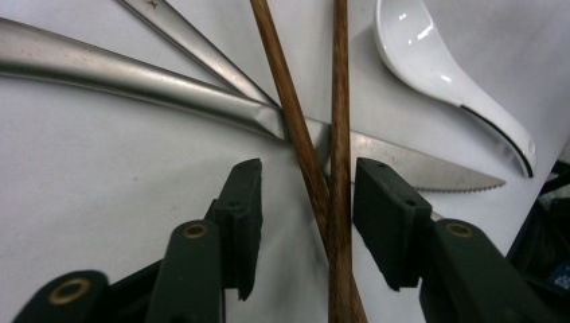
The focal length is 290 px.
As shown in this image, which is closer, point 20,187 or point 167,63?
point 20,187

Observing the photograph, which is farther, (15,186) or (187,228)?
(15,186)

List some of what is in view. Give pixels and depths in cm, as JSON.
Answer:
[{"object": "steel knife", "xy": [430, 171], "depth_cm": 13.2}]

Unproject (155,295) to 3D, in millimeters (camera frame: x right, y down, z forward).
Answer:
(-21, 22, 48)

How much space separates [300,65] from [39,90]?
0.319 ft

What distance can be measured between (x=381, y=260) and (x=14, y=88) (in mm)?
126

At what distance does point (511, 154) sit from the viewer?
0.166 metres

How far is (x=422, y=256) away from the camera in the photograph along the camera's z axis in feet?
0.234

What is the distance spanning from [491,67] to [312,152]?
5.65 inches

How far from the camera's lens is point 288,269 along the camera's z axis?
0.112 m

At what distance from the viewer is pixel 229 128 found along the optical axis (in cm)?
11.5

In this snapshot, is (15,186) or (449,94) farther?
(449,94)

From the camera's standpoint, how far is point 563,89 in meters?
0.195

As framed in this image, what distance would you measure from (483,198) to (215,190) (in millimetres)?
137

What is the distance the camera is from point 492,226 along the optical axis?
15.1 cm

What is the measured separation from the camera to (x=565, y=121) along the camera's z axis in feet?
0.621

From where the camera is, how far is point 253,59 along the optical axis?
0.124 meters

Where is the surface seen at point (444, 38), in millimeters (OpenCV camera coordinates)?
(92, -71, 167)
